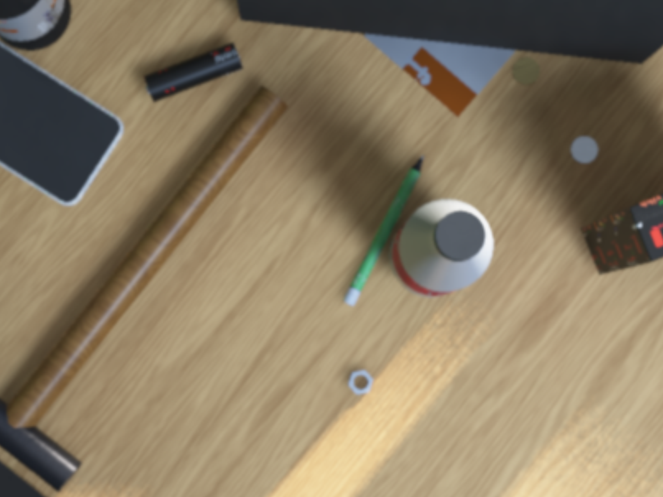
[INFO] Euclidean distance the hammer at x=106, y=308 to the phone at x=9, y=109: 6.4in.
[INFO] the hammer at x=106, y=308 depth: 46.6in.
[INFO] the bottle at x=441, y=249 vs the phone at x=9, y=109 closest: The bottle.
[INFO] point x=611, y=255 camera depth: 45.2in.
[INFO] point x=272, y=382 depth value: 47.5in.
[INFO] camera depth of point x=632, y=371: 47.8in.
